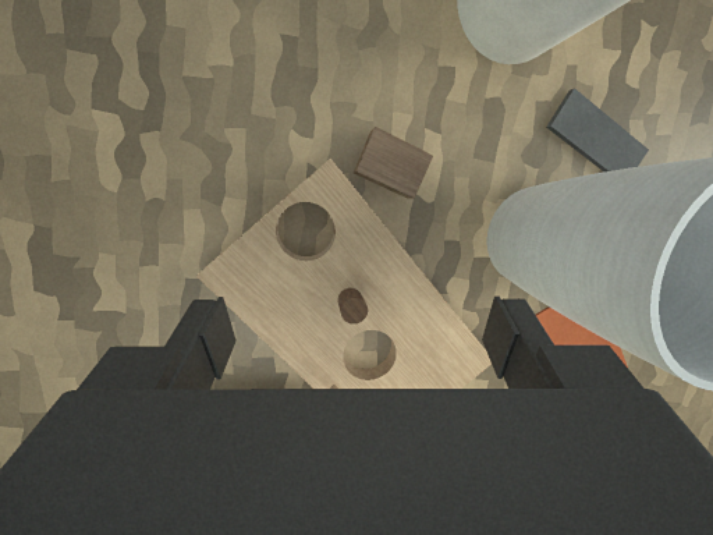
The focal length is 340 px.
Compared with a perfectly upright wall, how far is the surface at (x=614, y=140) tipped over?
90 degrees

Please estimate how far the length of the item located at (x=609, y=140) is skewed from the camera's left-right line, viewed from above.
30 degrees

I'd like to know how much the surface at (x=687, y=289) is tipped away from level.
87 degrees

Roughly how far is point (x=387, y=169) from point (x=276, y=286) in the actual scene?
10.8 cm

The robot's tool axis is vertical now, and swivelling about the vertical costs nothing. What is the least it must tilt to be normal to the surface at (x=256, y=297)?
0 degrees

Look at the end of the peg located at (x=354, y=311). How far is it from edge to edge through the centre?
1.8 cm

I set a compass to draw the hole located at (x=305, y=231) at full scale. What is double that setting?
3.9 cm

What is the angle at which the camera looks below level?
75 degrees

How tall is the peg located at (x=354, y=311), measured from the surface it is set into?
2.4 cm

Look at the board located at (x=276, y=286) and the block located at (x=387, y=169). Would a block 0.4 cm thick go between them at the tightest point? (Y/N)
Y

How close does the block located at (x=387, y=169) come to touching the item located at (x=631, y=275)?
6.5 cm

